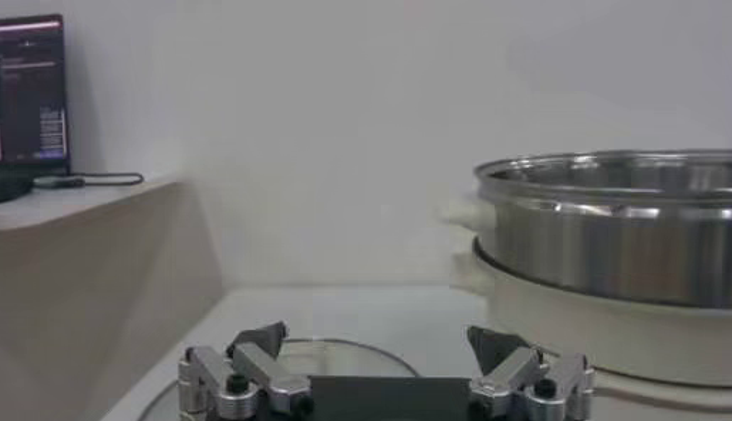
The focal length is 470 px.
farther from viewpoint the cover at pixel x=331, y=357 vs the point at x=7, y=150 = the point at x=7, y=150
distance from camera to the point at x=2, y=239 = 0.84 meters
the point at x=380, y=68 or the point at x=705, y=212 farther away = the point at x=380, y=68
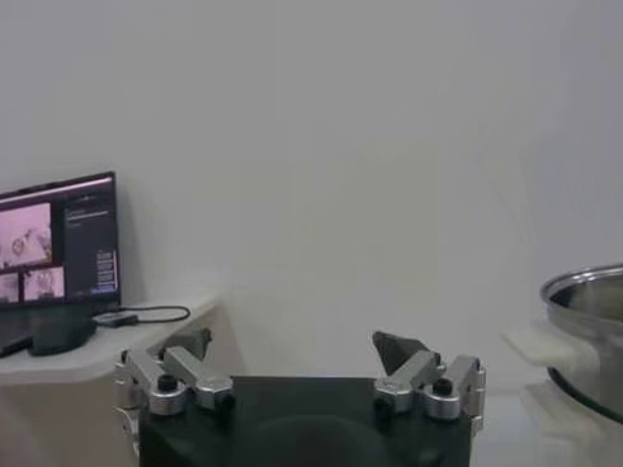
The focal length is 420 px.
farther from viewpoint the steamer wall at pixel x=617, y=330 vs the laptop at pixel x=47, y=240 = the laptop
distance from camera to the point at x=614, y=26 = 0.63 meters
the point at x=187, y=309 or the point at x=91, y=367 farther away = the point at x=187, y=309
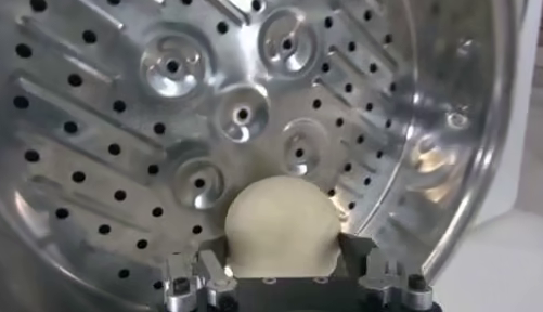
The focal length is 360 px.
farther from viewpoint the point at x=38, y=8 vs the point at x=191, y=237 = the point at x=191, y=237
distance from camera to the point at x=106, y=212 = 0.21 meters
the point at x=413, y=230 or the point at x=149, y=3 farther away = the point at x=413, y=230
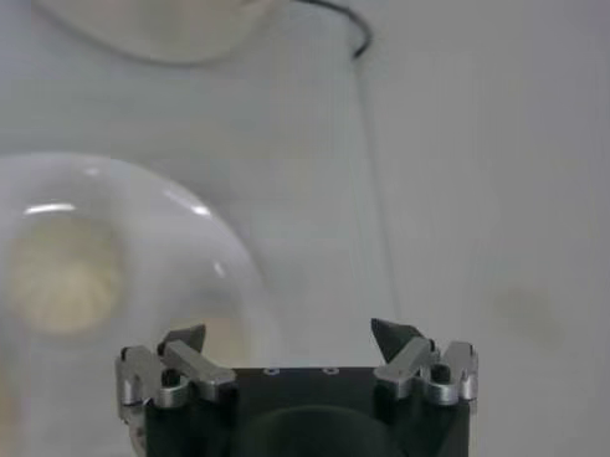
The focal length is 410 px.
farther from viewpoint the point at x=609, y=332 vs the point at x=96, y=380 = the point at x=609, y=332
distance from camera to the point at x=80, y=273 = 0.29 meters
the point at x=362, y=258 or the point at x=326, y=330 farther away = the point at x=362, y=258
